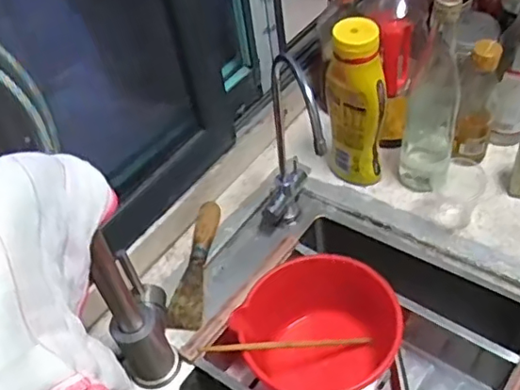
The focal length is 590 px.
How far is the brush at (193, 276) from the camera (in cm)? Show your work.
Edges: (205, 202), (183, 329)
True span parallel to the image plane: about 16.0 cm
Apparent span = sqrt((205 - 183)^2 + (329 - 202)^2) = 129 px
Distance = focal length * true span / apparent span = 590 * 16.0 / 129 = 73.2 cm
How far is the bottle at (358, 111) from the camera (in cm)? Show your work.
Edges: (355, 15), (355, 185)
True span parallel to the image plane: about 22.1 cm
Apparent span = 185 - 15 = 170 px
Distance = focal length * true span / apparent span = 590 * 22.1 / 170 = 76.7 cm
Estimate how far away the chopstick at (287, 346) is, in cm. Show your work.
Edges: (202, 349), (372, 340)
True span parallel to the image plane: about 19.0 cm
Apparent span = sqrt((372 - 202)^2 + (349 - 340)^2) = 170 px
Distance = focal length * true span / apparent span = 590 * 19.0 / 170 = 65.9 cm
